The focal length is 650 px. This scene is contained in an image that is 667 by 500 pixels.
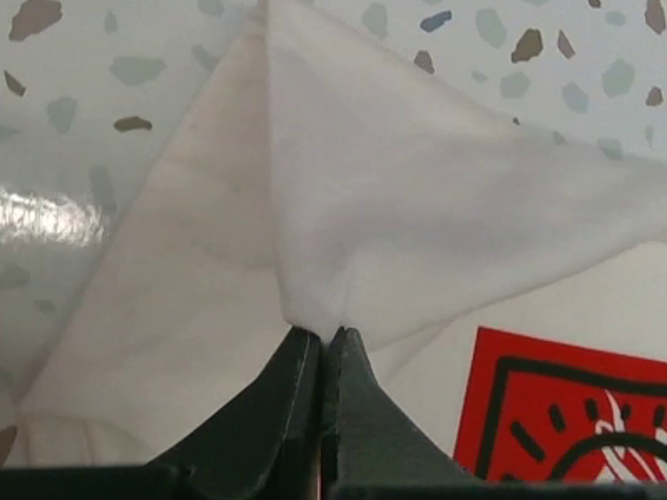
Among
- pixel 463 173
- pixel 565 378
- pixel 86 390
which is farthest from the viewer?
pixel 565 378

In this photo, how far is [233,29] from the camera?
0.27 metres

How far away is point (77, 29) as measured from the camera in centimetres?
25.4

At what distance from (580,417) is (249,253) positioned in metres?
0.17

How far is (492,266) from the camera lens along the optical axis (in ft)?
0.91

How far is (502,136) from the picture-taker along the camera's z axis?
28.8 centimetres

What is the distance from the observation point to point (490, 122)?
0.29 meters

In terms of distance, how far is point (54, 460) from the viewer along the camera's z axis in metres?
0.25

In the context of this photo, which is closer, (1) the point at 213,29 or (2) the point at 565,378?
(1) the point at 213,29

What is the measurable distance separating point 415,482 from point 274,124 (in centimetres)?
23.8

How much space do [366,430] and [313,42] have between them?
0.21 meters

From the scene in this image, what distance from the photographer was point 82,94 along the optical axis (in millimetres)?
254

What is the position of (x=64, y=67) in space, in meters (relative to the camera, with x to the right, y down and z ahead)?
(-0.104, -0.070, 0.253)

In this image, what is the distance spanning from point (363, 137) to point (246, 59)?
5.8cm

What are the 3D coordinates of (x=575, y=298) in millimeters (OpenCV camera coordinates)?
(113, 23, 299)

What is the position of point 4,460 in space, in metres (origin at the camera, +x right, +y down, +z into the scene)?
(-0.122, 0.078, 0.248)

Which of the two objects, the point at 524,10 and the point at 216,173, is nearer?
the point at 216,173

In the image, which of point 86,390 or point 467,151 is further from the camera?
point 467,151

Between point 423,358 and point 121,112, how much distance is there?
161mm

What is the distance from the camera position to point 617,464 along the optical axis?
30.4 cm

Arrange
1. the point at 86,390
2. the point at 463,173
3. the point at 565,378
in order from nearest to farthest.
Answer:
the point at 86,390 → the point at 463,173 → the point at 565,378

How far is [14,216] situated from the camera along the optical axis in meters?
0.25

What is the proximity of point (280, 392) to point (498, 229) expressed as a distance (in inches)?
7.70
